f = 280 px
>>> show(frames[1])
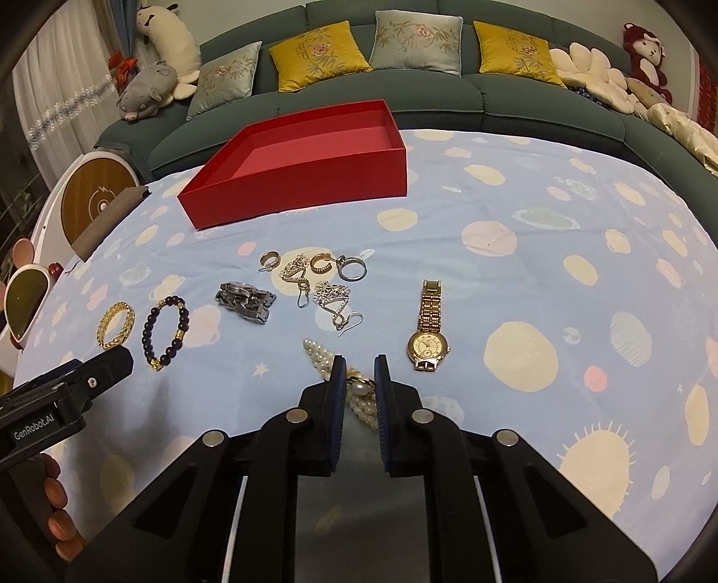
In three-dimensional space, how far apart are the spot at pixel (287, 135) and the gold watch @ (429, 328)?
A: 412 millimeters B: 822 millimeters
A
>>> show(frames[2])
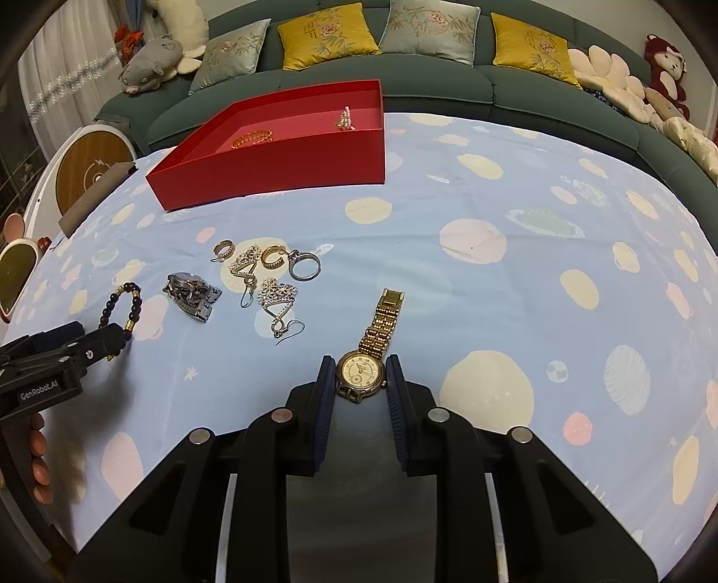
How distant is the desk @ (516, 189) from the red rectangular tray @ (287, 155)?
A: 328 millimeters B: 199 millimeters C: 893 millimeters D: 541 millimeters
B
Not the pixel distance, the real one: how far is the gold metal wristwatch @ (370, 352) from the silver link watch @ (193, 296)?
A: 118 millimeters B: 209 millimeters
A
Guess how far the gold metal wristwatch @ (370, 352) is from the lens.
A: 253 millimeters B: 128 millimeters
B
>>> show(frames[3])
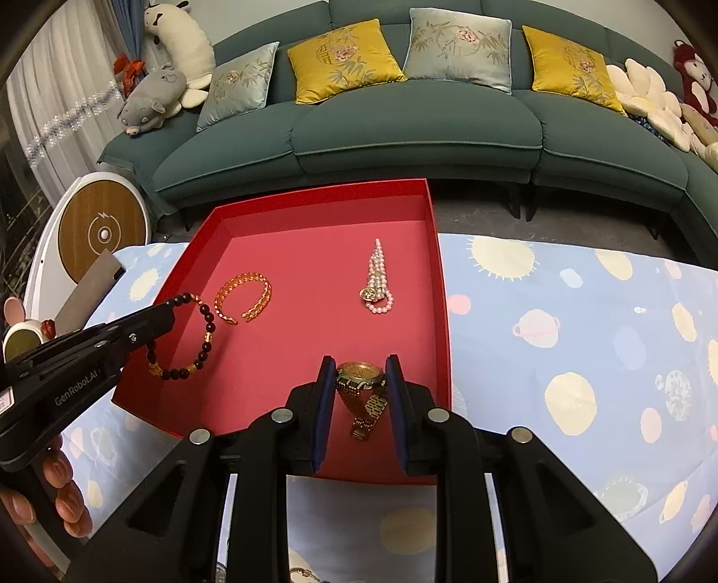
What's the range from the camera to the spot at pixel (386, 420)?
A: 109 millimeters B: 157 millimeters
B
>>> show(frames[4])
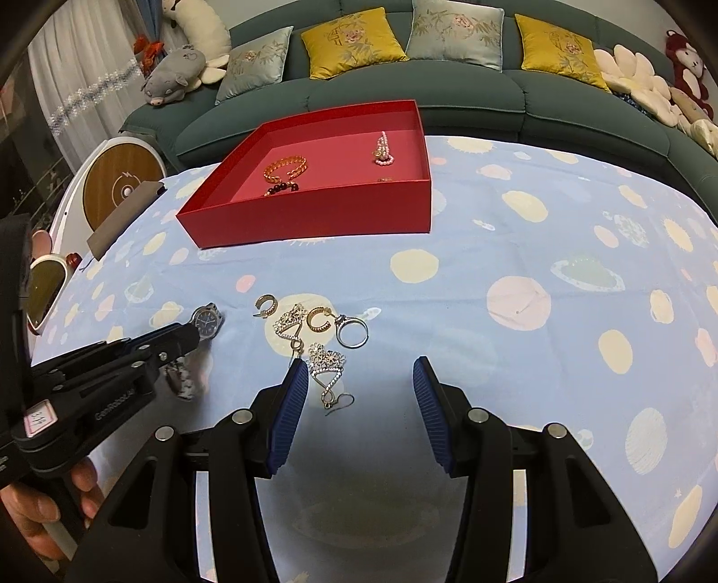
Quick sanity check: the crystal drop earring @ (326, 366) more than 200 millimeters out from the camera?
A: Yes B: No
B
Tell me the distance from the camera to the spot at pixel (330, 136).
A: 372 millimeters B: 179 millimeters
A
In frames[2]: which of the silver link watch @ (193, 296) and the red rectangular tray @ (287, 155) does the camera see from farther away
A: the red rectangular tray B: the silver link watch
A
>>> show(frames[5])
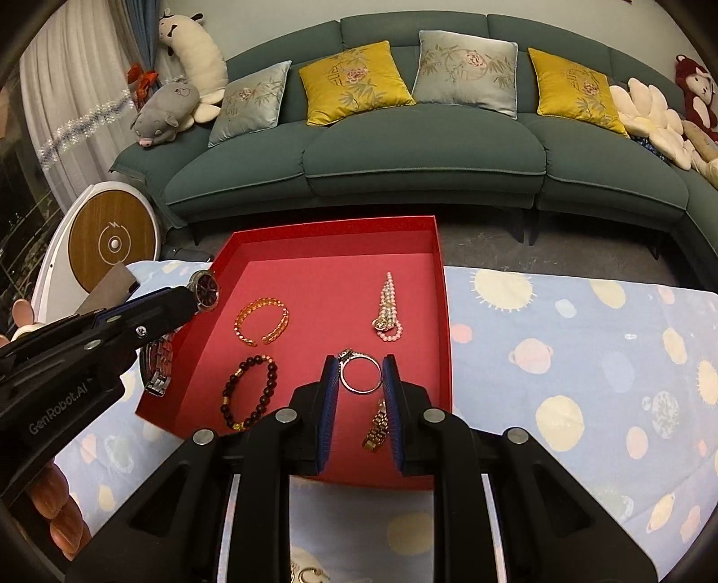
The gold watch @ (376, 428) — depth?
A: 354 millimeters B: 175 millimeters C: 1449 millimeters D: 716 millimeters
B
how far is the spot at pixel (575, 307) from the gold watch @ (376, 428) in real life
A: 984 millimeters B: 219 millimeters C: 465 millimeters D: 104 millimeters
B
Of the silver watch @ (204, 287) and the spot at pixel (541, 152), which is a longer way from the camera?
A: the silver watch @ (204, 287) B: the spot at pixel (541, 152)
B
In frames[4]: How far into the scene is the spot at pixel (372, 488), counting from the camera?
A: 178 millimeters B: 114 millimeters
B
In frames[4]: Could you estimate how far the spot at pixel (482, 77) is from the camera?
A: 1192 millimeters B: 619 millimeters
B
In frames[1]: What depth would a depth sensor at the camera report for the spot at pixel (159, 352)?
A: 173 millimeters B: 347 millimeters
A
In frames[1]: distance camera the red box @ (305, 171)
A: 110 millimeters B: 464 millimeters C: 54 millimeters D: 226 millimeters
D
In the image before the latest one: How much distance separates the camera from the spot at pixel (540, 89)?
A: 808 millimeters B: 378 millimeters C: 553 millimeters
C
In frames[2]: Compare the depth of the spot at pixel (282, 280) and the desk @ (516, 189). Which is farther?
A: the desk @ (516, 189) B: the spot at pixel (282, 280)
A
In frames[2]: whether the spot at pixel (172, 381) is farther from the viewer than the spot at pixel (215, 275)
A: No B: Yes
A
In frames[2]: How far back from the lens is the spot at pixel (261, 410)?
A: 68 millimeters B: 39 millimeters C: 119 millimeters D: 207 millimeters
C
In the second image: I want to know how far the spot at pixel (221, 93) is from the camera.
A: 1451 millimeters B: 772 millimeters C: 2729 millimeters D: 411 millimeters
B
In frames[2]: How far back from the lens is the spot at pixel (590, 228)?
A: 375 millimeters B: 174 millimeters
B
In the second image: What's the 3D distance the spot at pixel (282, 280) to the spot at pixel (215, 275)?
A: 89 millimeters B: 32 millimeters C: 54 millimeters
C
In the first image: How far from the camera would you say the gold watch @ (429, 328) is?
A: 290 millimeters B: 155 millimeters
B
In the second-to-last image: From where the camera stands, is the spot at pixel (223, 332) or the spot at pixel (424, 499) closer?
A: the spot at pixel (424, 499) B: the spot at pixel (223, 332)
A
